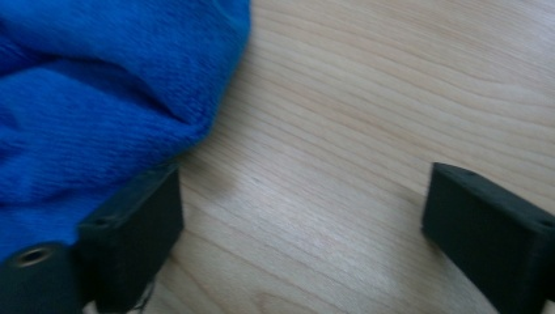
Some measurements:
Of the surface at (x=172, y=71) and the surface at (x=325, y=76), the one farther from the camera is the surface at (x=325, y=76).
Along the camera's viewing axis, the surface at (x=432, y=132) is 12 centimeters out.
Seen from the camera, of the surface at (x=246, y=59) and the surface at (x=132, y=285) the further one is the surface at (x=246, y=59).
